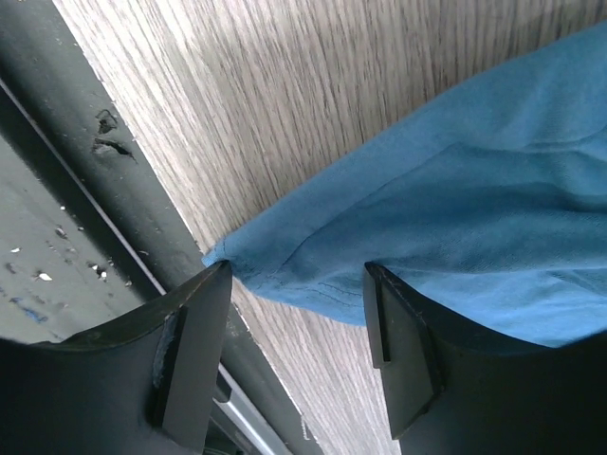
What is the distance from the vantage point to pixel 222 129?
0.12 metres

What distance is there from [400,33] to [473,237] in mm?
67

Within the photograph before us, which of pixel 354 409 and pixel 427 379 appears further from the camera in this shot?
pixel 354 409

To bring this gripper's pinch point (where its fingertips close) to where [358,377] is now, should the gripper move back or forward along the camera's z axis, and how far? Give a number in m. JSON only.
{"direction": "forward", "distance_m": 0.068}

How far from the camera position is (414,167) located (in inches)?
4.37

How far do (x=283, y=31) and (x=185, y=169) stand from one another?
56mm

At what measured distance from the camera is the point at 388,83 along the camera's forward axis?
101 mm

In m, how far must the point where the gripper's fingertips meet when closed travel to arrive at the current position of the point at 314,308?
0.02

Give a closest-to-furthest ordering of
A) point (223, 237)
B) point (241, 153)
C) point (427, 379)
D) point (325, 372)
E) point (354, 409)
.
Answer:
1. point (427, 379)
2. point (241, 153)
3. point (223, 237)
4. point (325, 372)
5. point (354, 409)

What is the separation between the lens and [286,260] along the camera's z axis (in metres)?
0.14

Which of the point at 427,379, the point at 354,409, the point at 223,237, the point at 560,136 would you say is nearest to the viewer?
the point at 427,379

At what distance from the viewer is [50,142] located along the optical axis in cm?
13.1

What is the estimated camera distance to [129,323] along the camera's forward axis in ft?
0.27

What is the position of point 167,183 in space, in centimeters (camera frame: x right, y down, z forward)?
(-4.8, -1.5, 13.0)

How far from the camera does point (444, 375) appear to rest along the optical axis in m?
0.07

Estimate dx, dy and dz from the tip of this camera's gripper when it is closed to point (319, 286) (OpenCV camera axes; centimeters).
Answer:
(0.9, 0.6, 0.1)

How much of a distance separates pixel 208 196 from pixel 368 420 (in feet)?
0.68

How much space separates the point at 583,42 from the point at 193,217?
4.94 inches

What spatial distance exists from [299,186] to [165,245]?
73 mm

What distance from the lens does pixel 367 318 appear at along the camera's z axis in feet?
0.48

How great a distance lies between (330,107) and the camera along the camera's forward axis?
0.11 m

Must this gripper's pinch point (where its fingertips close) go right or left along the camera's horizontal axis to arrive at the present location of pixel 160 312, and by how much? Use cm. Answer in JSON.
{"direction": "left", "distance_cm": 3.3}

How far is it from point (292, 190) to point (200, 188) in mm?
33

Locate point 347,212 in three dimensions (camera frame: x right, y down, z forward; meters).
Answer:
(0.014, -0.005, 0.126)

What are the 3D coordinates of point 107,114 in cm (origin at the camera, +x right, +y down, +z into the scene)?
(-6.6, -3.8, 12.3)

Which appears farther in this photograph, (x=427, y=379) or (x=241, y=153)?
(x=241, y=153)

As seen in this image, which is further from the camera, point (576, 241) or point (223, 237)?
point (223, 237)
